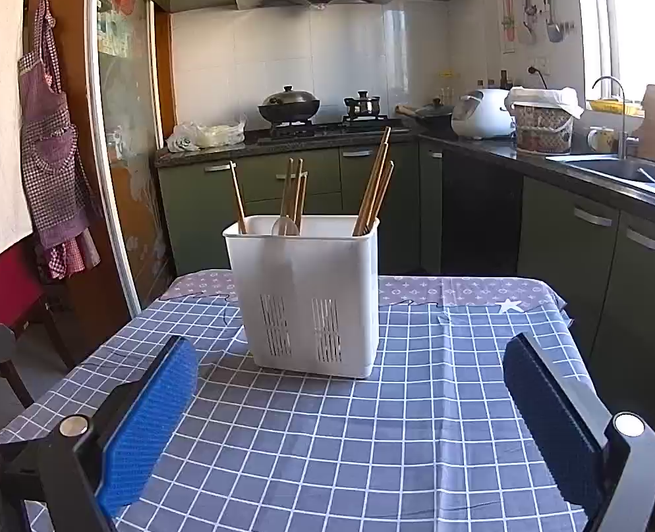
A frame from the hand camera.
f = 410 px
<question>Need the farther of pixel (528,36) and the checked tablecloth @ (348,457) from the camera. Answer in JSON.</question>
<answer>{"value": "pixel (528,36)"}</answer>
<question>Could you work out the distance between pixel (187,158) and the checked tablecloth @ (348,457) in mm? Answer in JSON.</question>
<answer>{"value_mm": 1739}</answer>
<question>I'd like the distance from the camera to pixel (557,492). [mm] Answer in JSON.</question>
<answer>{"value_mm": 241}</answer>
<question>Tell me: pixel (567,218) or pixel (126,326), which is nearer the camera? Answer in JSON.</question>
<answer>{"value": "pixel (126,326)"}</answer>
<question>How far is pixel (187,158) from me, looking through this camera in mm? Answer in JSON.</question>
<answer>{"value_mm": 1776}</answer>
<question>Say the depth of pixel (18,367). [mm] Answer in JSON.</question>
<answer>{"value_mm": 1531}</answer>
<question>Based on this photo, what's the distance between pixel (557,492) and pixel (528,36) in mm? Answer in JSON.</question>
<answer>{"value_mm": 2025}</answer>
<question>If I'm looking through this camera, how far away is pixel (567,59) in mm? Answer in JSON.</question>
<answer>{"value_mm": 1371}</answer>
